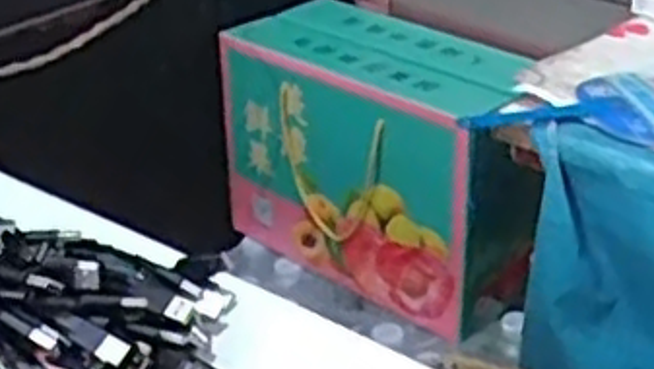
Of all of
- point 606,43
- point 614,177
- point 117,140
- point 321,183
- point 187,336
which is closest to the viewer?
point 187,336

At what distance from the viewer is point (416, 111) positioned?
98.5cm

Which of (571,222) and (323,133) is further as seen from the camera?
(323,133)

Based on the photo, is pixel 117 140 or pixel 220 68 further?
pixel 220 68

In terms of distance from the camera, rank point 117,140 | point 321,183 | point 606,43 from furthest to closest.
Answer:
1. point 321,183
2. point 117,140
3. point 606,43

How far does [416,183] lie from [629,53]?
0.23 m

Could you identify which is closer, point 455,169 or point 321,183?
point 455,169

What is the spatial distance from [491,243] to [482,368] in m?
0.20

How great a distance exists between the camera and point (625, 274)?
0.79 metres

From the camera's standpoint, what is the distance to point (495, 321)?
3.611 ft

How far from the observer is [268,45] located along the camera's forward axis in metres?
1.09

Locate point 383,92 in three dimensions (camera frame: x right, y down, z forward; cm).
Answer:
(5.2, -8.5, 100.5)

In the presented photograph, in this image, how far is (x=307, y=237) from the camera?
3.746 ft

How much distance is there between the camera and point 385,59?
1.06 meters

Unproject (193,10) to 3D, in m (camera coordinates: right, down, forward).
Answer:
(-0.130, -0.170, 1.072)

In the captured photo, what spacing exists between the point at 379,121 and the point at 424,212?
0.10 m

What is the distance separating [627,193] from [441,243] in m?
0.30

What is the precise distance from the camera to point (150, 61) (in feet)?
3.37

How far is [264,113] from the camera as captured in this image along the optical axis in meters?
1.11

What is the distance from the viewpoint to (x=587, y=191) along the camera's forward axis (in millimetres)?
770

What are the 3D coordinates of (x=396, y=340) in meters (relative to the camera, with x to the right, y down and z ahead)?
(0.068, 0.151, 1.064)

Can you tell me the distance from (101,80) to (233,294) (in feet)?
1.26

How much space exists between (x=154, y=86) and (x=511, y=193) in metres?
0.35
